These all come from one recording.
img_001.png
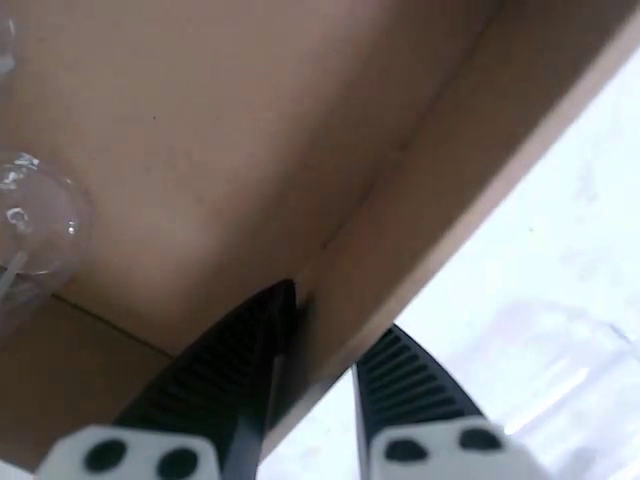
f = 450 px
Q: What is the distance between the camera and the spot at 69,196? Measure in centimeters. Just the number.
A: 13.7
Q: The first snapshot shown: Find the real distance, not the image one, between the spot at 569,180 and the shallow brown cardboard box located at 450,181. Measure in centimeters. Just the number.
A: 6.4
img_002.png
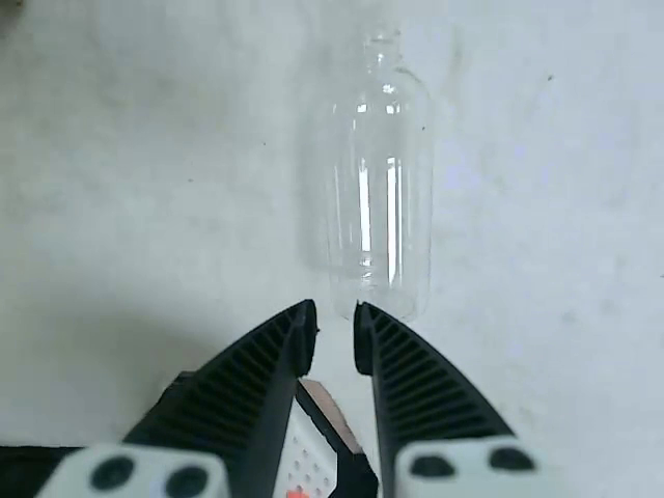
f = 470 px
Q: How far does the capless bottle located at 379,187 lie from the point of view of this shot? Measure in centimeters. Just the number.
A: 20.2
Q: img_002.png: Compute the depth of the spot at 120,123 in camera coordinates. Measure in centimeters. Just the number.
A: 19.8
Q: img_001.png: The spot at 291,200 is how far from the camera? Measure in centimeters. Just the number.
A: 14.1
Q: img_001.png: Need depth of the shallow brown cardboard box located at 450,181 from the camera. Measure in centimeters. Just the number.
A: 9.1
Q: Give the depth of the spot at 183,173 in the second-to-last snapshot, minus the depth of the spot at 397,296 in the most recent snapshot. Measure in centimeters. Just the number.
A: -8.5
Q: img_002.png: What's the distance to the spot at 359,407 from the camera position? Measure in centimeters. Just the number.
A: 24.6
